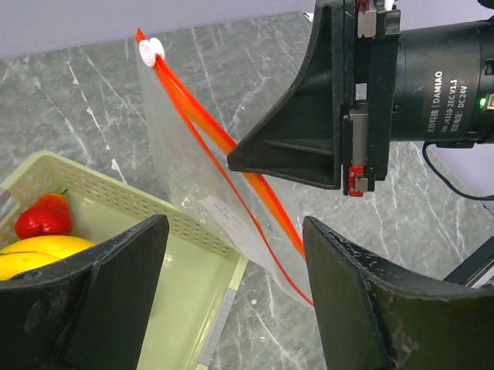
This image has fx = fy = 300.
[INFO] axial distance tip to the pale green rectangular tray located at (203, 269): 102mm.
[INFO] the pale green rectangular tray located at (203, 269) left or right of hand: Left.
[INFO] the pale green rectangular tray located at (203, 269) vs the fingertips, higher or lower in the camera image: Lower.
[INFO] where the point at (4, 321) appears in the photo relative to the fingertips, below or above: Below.
